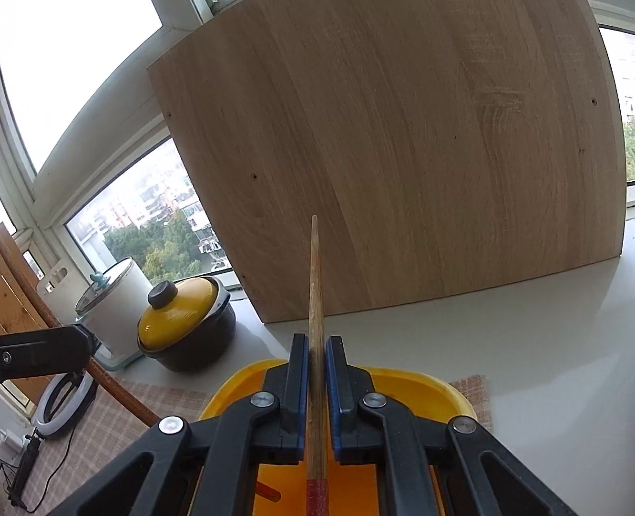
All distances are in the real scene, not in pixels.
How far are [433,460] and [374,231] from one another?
0.902ft

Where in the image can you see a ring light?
[61,396]

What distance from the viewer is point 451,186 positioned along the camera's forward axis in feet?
0.90

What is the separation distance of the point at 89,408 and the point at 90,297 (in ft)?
0.74

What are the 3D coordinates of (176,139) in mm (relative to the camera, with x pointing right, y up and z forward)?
(-177, 152, 319)

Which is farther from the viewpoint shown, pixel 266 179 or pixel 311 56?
pixel 266 179

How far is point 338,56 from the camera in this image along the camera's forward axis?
237mm

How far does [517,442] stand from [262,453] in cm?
23.4

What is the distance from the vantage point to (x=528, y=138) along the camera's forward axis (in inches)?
8.84

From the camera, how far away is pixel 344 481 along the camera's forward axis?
0.19 m

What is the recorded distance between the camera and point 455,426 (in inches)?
2.53

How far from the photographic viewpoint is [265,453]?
0.207 feet

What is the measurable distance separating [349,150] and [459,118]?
119mm

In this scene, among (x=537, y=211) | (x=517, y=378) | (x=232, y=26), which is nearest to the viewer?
(x=517, y=378)

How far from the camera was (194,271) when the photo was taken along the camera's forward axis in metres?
0.60

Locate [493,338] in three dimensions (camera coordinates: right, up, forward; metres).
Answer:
(0.189, -0.084, 0.264)

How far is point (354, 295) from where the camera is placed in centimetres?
37.0

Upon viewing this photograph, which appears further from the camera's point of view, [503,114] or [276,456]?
[503,114]
